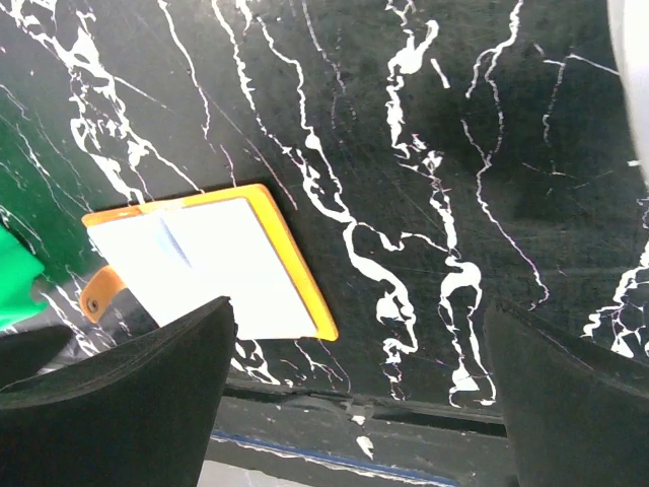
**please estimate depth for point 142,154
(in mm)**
248

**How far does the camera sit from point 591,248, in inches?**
6.4

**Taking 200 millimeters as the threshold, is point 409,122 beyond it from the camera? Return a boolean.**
False

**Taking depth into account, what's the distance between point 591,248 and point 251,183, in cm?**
15.7

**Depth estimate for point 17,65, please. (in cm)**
25.0

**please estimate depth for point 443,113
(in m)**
0.160

